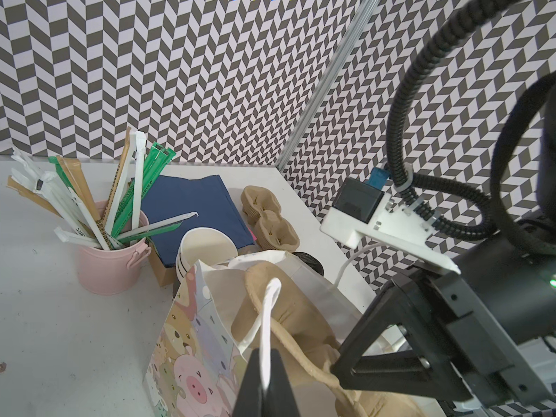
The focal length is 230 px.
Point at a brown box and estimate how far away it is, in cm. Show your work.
Position in the image: (166, 274)
Endpoints: (152, 242), (170, 284)
Span in the image = √((170 − 152)² + (284 − 242)²) = 46 px
Actual span ≈ 8.1 cm
Distance from the camera = focal length × actual span ÷ span in the image = 230 × 8.1 ÷ 46 = 40.5 cm
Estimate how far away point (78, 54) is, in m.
0.426
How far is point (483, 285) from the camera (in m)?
0.140
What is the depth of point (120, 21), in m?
0.428
